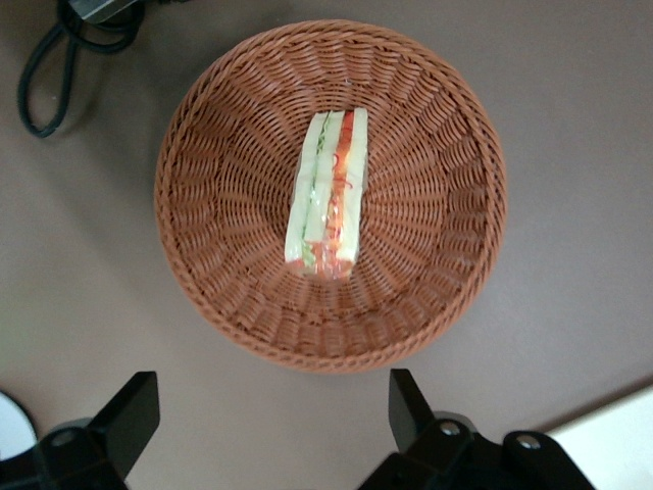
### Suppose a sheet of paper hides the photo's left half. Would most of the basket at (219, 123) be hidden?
Yes.

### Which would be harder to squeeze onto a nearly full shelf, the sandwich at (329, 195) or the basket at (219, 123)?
The basket.

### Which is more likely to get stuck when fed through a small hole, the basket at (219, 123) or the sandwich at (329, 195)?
The basket.

